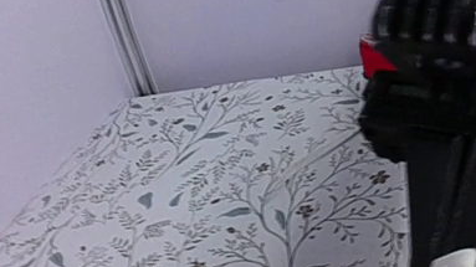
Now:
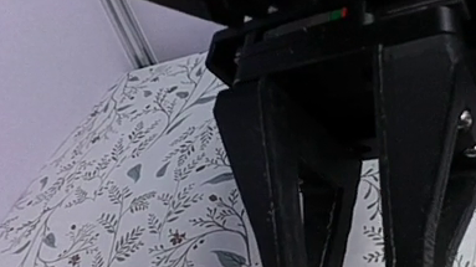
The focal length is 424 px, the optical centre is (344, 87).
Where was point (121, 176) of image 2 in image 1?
[131, 203]
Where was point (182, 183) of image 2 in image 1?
[197, 214]
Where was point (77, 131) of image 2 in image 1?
[79, 152]
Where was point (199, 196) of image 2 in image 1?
[216, 228]
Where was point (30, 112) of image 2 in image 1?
[35, 129]
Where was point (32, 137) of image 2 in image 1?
[35, 154]
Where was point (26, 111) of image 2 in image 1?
[31, 127]
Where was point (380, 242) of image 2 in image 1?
out of view
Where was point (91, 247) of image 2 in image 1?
out of view
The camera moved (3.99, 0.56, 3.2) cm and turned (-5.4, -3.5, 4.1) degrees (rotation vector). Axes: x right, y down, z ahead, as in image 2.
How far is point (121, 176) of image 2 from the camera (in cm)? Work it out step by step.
Same point in image 1: (131, 203)
Lens distortion: too large to triangulate
Estimated depth ≈ 39.9 cm
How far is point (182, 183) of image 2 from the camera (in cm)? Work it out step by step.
Same point in image 1: (197, 214)
Lens distortion: too large to triangulate
Estimated depth ≈ 36.5 cm
